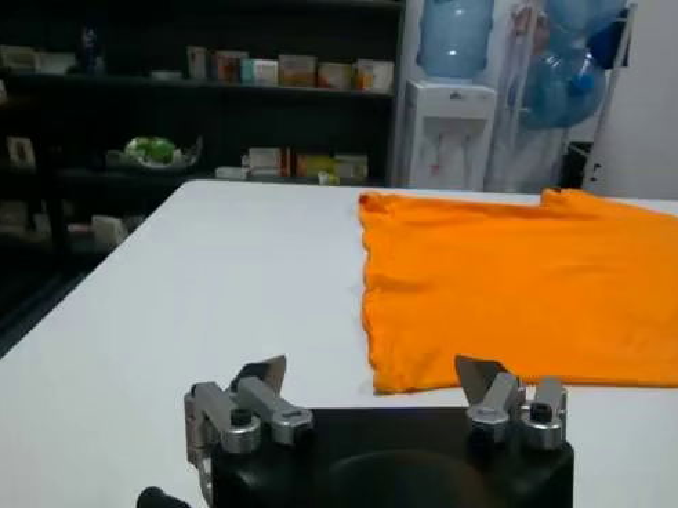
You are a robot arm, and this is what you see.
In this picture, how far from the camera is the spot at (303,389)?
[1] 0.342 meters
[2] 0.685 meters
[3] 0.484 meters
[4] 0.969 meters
1
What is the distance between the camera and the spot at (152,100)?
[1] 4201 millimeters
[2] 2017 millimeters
2
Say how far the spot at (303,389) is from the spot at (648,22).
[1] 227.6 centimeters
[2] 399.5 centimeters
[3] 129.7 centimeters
1
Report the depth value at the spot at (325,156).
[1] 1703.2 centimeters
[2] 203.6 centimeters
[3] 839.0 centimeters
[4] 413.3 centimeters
2
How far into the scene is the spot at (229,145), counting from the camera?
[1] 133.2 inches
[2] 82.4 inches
2
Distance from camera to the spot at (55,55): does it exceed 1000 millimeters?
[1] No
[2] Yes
2
